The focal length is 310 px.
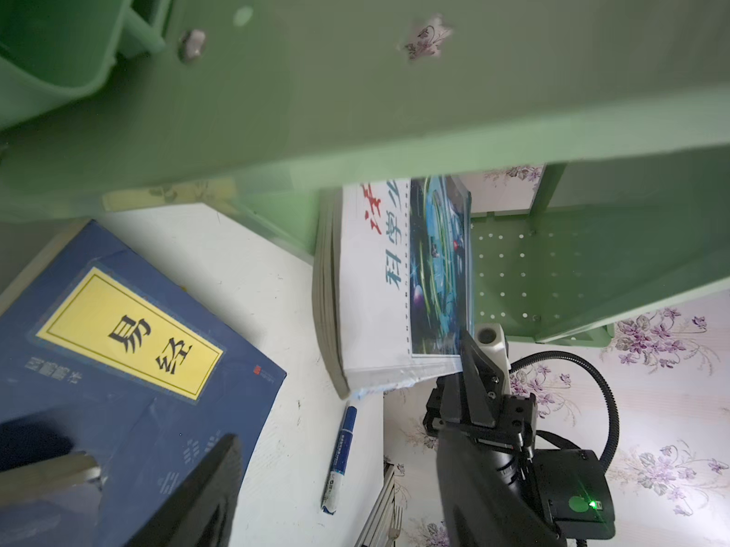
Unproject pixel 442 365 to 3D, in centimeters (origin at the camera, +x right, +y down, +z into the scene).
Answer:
(6.1, 6.8, 25.1)

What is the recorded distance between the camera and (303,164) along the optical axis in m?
0.060

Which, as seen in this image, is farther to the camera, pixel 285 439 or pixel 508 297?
pixel 508 297

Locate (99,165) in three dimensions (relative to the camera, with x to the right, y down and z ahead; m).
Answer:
(-0.072, -0.028, 0.079)

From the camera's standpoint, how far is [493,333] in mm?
393

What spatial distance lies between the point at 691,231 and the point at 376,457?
62.4 cm

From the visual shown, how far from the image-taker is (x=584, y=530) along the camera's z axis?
1.064 feet

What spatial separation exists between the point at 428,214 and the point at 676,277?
0.474 feet

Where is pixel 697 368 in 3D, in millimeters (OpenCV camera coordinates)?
(591, 159, 602)

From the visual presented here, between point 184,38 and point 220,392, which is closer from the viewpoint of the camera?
point 184,38

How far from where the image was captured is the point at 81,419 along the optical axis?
126 millimetres

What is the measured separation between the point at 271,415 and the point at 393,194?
0.766 ft

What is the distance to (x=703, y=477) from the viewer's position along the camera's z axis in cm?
59.7

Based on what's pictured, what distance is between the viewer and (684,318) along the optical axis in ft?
1.995

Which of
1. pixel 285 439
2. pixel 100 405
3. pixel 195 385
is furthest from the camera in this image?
pixel 285 439

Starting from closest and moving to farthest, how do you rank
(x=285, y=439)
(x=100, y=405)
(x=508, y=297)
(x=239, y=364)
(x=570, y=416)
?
(x=100, y=405), (x=239, y=364), (x=285, y=439), (x=508, y=297), (x=570, y=416)

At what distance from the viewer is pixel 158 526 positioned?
0.191 feet

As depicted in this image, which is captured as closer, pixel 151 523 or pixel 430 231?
pixel 151 523

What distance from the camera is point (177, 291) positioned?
158 millimetres

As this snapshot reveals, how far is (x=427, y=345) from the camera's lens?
0.228m

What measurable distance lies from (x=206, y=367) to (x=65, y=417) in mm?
69

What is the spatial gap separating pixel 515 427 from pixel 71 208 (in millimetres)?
341

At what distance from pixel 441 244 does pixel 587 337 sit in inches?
12.78
